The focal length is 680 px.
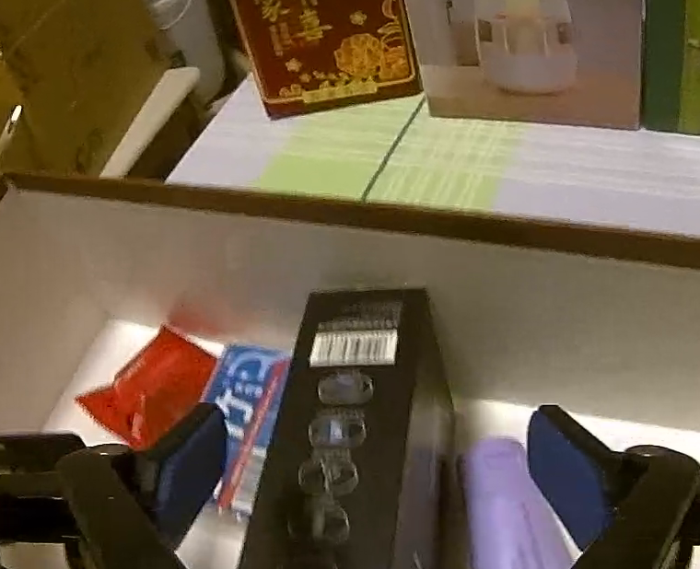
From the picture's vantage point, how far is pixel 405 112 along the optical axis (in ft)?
1.457

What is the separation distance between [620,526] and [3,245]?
310mm

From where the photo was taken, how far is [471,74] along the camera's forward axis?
397 mm

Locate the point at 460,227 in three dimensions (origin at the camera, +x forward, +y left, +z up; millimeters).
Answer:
(217, -35, 18)

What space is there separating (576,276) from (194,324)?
199mm

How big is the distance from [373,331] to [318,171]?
0.214 m

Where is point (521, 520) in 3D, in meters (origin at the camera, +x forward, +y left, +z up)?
(0.234, -0.061, -0.086)

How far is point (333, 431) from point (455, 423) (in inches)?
3.88

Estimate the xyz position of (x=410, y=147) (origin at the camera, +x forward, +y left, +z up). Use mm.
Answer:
(422, -37, 85)

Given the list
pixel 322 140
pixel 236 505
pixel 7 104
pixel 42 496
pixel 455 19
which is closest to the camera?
pixel 42 496

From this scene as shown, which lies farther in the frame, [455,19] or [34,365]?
[455,19]

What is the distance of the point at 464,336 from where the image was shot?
0.259 metres

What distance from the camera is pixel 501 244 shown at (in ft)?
0.697

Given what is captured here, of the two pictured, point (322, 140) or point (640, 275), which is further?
point (322, 140)

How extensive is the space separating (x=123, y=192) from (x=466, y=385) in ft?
0.540

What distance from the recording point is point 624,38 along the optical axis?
0.338 metres

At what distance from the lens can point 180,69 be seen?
1.287 meters

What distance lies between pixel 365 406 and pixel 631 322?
0.303 ft

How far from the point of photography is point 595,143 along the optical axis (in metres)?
0.387

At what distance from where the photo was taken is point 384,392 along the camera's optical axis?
0.700 ft

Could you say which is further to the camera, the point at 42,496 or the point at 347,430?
the point at 347,430

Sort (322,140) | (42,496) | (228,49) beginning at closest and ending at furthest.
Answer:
1. (42,496)
2. (322,140)
3. (228,49)

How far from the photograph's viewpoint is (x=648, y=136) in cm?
38.0
